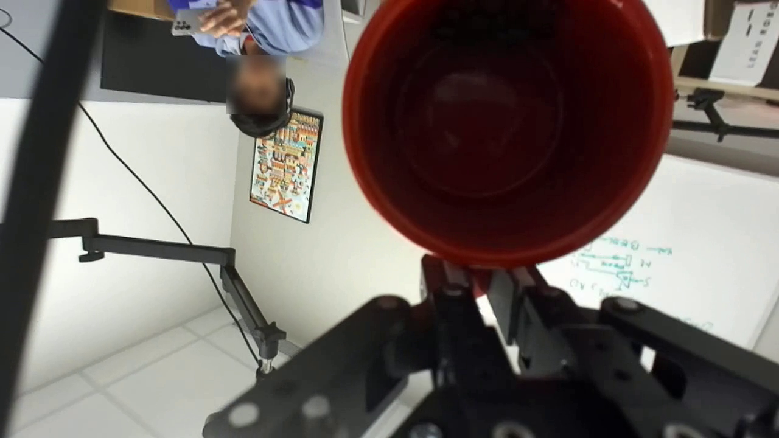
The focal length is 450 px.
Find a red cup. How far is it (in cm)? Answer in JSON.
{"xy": [507, 134], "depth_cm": 18.1}
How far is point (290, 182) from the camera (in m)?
2.525
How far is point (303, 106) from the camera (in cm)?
238.1
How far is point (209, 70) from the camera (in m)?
2.251
